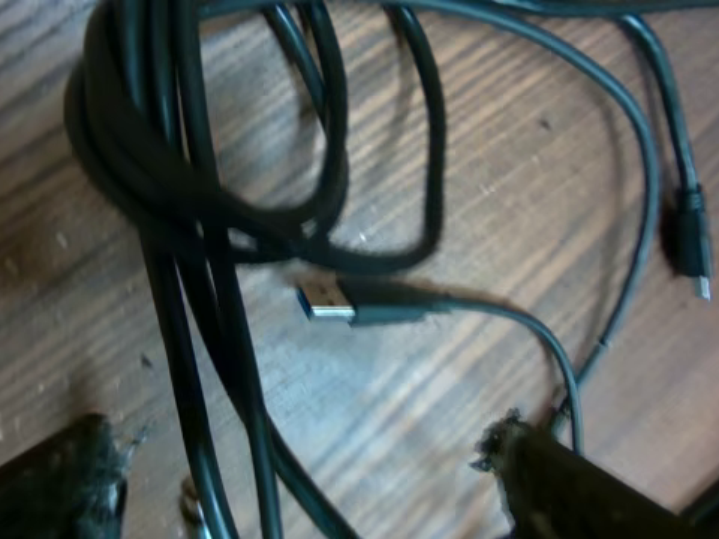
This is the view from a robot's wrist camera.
The side of the gripper that the small plug at (695, 262) is on is the right.
